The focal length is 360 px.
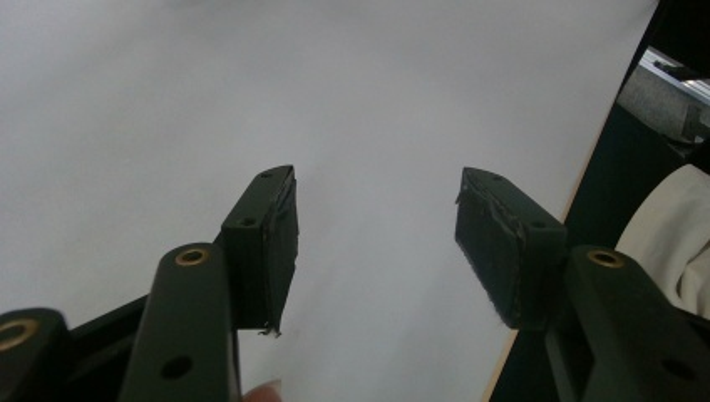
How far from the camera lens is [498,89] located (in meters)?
0.248

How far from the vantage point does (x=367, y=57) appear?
0.235 meters

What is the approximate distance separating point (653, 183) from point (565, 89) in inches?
6.68

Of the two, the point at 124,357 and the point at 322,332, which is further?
the point at 322,332

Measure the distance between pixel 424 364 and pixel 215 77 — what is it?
18.7 centimetres

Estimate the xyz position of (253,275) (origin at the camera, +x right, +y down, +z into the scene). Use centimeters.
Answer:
(-2.2, 1.6, 8.0)

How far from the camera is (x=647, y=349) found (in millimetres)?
51

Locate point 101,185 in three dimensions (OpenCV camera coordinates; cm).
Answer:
(-11.9, -0.8, 17.0)

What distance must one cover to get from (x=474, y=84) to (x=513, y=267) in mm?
196

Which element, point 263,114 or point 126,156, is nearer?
point 126,156

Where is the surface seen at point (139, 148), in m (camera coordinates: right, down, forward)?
(-0.108, -0.027, 0.180)

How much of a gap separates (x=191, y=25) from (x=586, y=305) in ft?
0.791

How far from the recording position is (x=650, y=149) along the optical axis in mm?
367

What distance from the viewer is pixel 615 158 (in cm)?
34.2

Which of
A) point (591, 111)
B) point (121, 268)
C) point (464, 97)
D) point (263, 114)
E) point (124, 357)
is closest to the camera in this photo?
point (124, 357)

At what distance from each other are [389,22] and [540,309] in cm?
22.8

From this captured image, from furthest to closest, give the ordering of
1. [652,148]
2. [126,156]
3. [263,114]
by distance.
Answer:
[652,148] → [263,114] → [126,156]

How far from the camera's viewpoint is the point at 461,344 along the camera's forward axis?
17.5 cm

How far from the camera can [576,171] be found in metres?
0.235

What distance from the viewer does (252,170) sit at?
18.8cm

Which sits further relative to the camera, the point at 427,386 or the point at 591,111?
the point at 591,111

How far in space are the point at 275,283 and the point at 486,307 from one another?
0.136 meters

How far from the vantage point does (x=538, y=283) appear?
78mm
